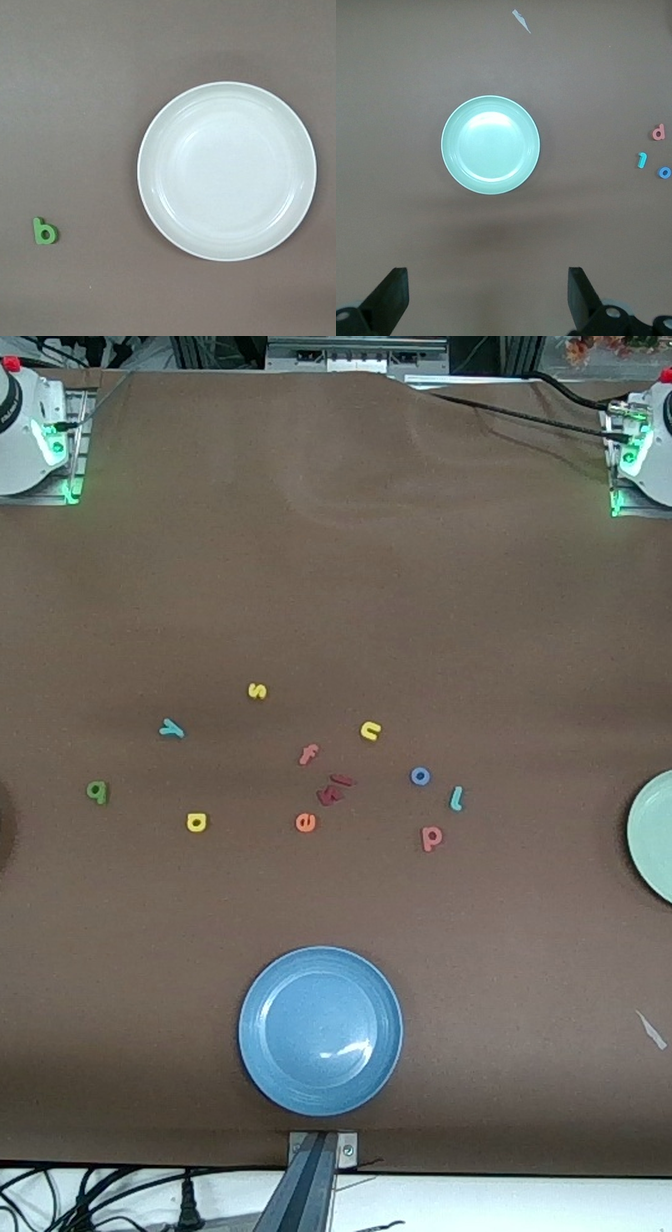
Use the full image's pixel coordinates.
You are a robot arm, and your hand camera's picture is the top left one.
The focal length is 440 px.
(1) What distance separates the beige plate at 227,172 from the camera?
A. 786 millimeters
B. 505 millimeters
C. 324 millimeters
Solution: B
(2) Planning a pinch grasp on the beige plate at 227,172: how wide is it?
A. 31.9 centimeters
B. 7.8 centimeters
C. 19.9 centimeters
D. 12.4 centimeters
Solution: C
